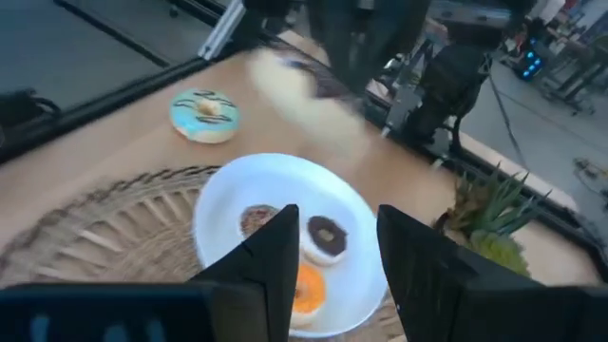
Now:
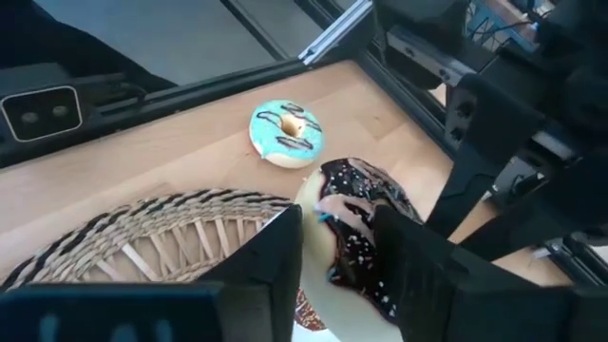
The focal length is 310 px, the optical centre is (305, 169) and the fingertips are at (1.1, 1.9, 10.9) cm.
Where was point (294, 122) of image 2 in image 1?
[208, 103]
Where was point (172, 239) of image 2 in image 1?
[127, 218]
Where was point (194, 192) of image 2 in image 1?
[135, 177]
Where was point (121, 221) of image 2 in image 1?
[72, 213]
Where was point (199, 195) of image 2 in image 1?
[140, 178]
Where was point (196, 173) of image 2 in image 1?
[132, 163]
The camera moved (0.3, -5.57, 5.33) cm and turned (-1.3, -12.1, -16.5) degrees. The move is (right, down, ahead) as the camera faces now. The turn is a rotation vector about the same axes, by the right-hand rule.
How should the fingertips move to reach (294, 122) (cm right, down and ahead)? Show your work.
In image 1: (208, 103)
Lens distortion: small
Without the rotation = (208, 103) rotated by (1.3, 12.1, 16.5) degrees = (298, 83)
Shift in y = 83 - 122 = -39 px
Pixels from centre = 83 - 169 = -86 px
Depth = (focal length * move down - pixels from centre * move ahead) / shift = (310 * (-5.57) - (-86) * 5.33) / (-39) = (-1726.7 - (-458.38)) / (-39) = -1268.32 / (-39) = 32.5 cm
Right of the camera = (x - centre x) * depth / focal length = (294 - 305) * 32.5 / 310 = -1.2 cm
Down from the camera = (y - centre y) * depth / focal length = (122 - 169) * 32.5 / 310 = -4.9 cm
From the fingertips = (right, down, depth) - fingertips = (-1.2, -4.9, 32.5) - (1.1, 1.9, 10.9) = (-2.3, -6.8, 21.6) cm
Would closing now pinch that exact spot? no
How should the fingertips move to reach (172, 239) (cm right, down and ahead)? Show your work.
In image 1: (127, 218)
Lens distortion: small
Without the rotation = (127, 218) rotated by (1.3, 12.1, 16.5) degrees = (200, 168)
Shift in y = 168 - 239 = -71 px
Pixels from centre = 168 - 169 = -1 px
Depth = (focal length * move down - pixels from centre * move ahead) / shift = (310 * (-5.57) - (-1) * 5.33) / (-71) = (-1726.7 - (-5.33)) / (-71) = -1721.37 / (-71) = 24.2 cm
Right of the camera = (x - centre x) * depth / focal length = (172 - 305) * 24.2 / 310 = -10.4 cm
Down from the camera = (y - centre y) * depth / focal length = (239 - 169) * 24.2 / 310 = 5.5 cm
From the fingertips = (right, down, depth) - fingertips = (-10.4, 5.5, 24.2) - (1.1, 1.9, 10.9) = (-11.5, 3.6, 13.3) cm
Would closing now pinch that exact spot? no
